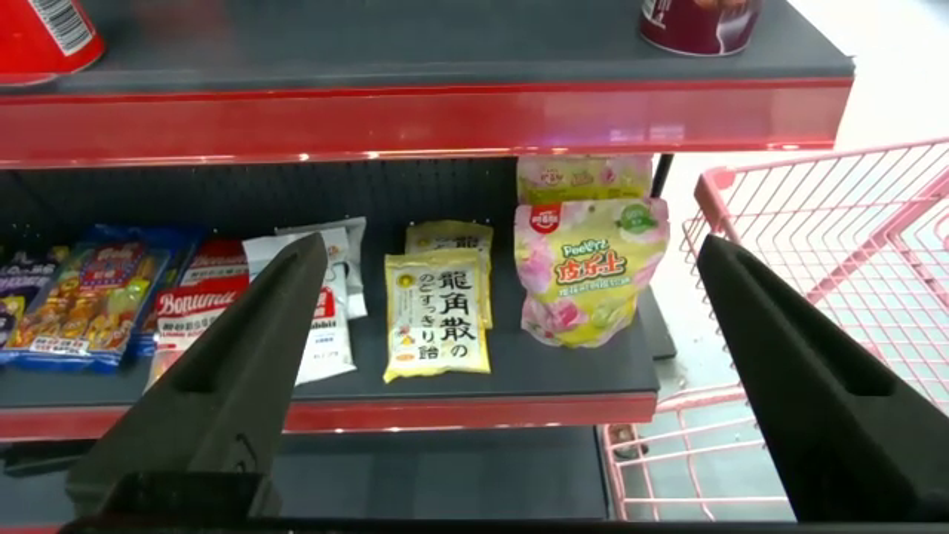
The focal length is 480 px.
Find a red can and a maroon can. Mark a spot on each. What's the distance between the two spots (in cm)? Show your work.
Red can: at (51, 42), depth ≈ 28.0 cm
Maroon can: at (690, 27), depth ≈ 31.9 cm
Offset in the image plane ≈ 39.4 cm
Depth offset = 31.9 − 28.0 = 3.9 cm
Distance = √(offset in the image plane² + depth offset²) = √(39.4² + 3.9²) = 39.6 cm
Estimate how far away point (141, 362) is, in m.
0.630
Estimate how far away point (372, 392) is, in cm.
62.1
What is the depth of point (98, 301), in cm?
66.2
